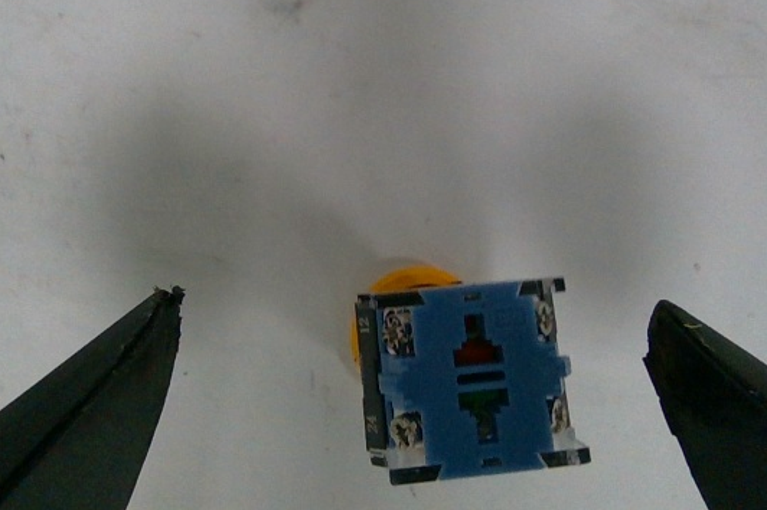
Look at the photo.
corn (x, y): Can't see any corn.
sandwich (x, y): No sandwich visible.
